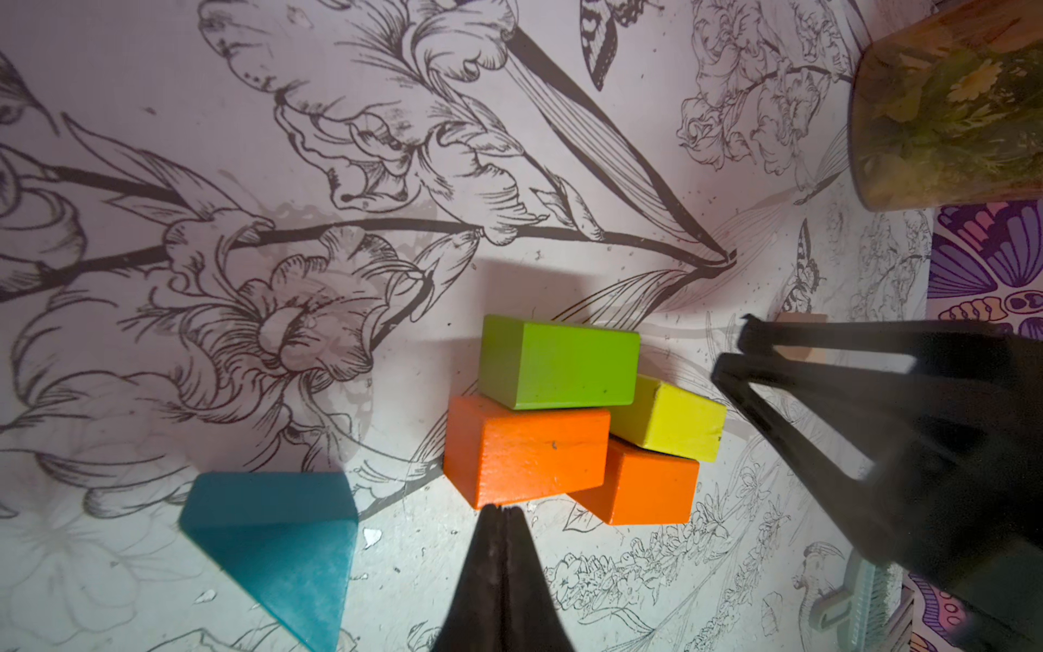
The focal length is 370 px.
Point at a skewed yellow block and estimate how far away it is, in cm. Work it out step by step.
Location: (669, 420)
Edge pixels: (655, 451), (677, 387)
Span in pixels = √((677 - 655)² + (451 - 387)²) = 68 px
True span ≈ 3.0 cm
Distance = focal length · true span / span in pixels = 370 · 3.0 / 68 = 16.3 cm
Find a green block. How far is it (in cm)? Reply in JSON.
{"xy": [558, 362], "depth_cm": 13.5}
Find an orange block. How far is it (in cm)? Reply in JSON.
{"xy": [527, 452], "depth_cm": 13.0}
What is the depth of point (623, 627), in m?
0.211
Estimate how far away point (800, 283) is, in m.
0.294
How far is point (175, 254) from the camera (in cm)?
10.2
